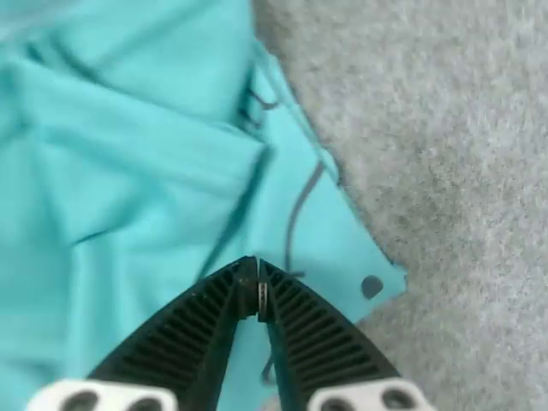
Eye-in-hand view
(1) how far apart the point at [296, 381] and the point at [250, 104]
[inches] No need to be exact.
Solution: That's roughly 4 inches.
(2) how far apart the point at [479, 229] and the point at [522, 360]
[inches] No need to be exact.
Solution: That's roughly 3 inches.
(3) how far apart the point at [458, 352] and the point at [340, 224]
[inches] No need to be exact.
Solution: That's roughly 4 inches.
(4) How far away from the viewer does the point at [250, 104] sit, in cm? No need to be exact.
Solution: It's 14 centimetres away.
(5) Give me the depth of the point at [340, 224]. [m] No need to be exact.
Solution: 0.14 metres.
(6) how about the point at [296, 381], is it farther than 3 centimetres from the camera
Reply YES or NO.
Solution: YES
